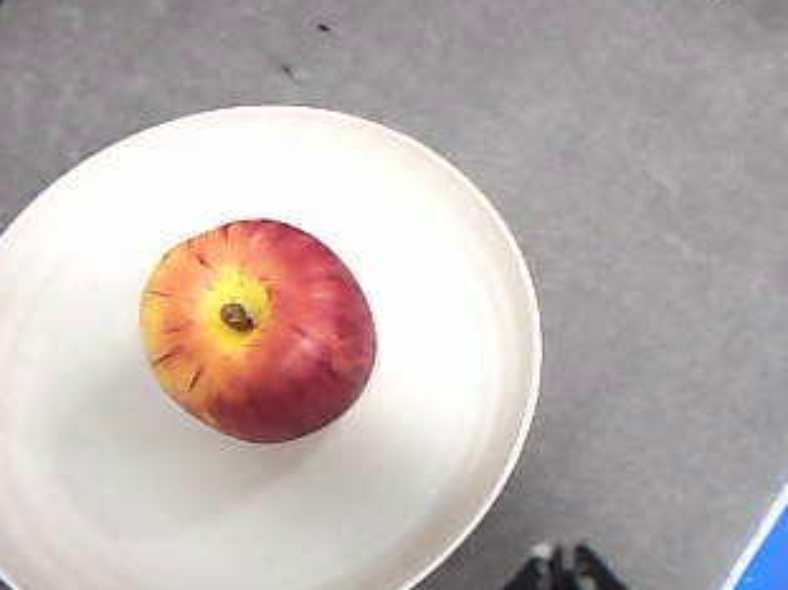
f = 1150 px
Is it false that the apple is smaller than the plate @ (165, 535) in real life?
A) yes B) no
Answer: B)
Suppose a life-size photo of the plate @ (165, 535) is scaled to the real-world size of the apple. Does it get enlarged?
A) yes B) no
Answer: B)
